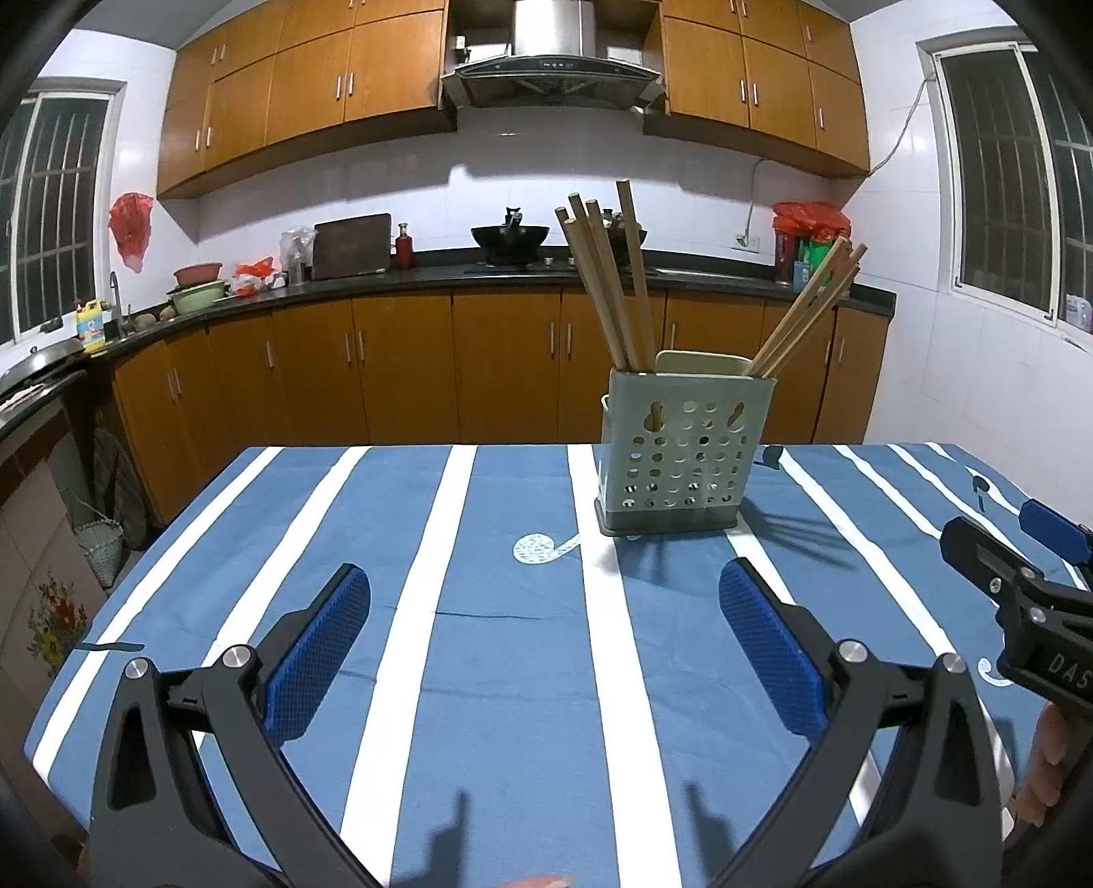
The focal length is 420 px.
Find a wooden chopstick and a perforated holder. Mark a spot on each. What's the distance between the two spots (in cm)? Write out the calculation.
Wooden chopstick: pixel (650, 343), depth ≈ 26.9 cm
Perforated holder: pixel (681, 436), depth ≈ 31.0 cm
Gap in the image plane ≈ 6.9 cm
Depth gap = 31.0 - 26.9 = 4.1 cm
Total distance = √(gap in the image plane² + depth gap²) = √(6.9² + 4.1²) = 8.0 cm
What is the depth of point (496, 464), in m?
0.451
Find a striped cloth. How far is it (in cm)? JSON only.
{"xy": [544, 698], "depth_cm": 21.0}
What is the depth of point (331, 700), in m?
0.192
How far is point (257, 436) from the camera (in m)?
1.578
